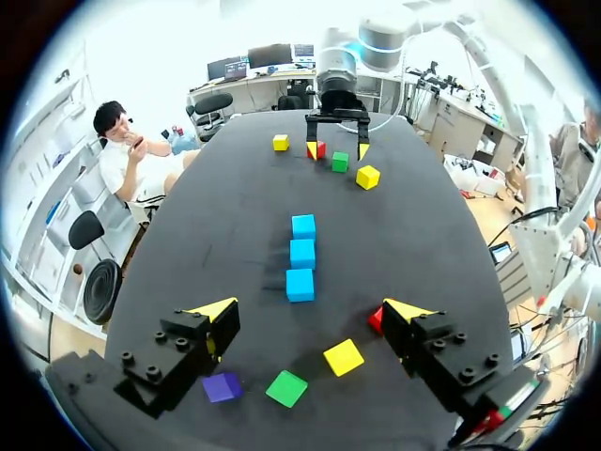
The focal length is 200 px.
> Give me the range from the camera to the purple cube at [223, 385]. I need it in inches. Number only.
5.5
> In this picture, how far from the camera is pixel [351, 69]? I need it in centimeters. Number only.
31.7
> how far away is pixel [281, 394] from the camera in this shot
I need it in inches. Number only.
5.5
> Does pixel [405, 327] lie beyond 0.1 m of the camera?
no
